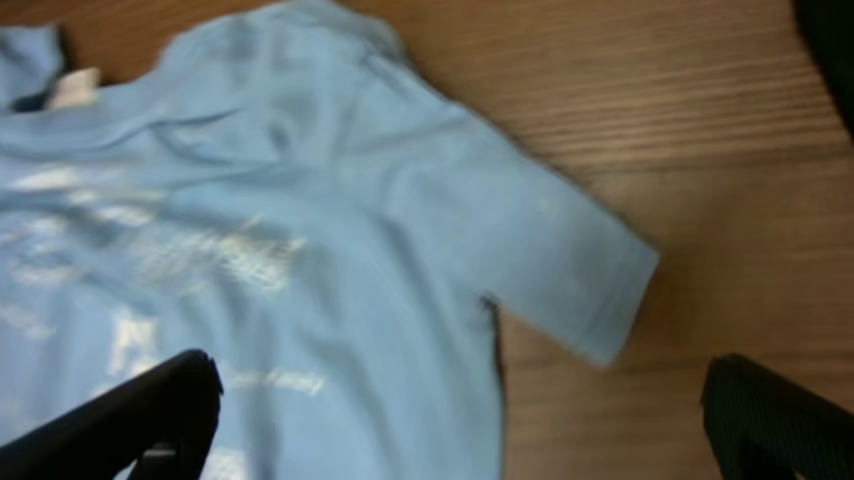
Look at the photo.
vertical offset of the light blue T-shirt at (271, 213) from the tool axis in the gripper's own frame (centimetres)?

The TCP, moving up or down in the gripper's frame to center on the light blue T-shirt at (271, 213), needs to go 6.4 centimetres down.

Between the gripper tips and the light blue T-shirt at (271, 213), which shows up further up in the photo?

The light blue T-shirt at (271, 213) is further up in the photo.

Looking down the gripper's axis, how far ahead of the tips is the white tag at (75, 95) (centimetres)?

The fingertips would draw even with the white tag at (75, 95) after a forward move of 24.4 centimetres.

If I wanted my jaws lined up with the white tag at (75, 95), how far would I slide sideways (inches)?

The side-to-side move that centers the gripper on the white tag at (75, 95) is 9.6 inches left.

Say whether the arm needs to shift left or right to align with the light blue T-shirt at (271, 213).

Relative to my fingers, the light blue T-shirt at (271, 213) is on my left.

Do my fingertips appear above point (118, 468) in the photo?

Yes.

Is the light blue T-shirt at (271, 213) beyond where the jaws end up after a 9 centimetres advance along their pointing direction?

Yes.

